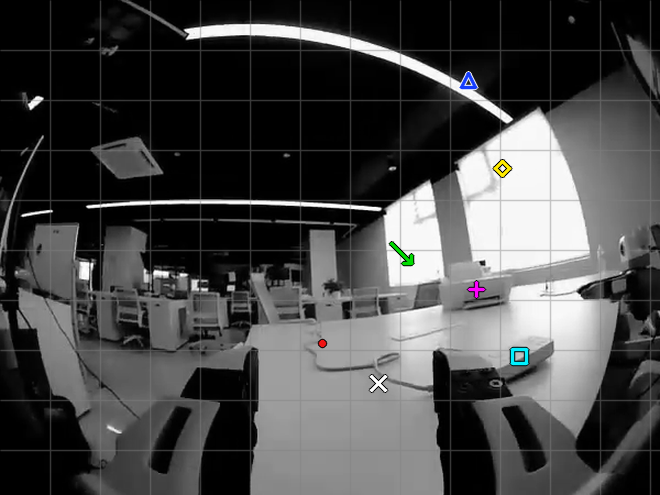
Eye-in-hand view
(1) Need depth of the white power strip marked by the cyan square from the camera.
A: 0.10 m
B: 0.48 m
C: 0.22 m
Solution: C
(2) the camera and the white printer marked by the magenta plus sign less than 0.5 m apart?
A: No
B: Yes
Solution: A
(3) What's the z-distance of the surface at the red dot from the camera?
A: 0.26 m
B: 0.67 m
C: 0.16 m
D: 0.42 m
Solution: B
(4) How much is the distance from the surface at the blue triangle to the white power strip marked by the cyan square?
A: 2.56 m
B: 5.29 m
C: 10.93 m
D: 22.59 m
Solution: A
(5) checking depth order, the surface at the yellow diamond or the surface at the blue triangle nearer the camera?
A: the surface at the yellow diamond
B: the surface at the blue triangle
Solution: B
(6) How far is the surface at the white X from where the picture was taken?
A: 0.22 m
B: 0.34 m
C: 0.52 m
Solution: B
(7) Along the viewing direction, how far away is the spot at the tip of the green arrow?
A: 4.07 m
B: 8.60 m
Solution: A
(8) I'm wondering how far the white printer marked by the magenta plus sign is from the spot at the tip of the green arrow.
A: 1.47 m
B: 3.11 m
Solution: B
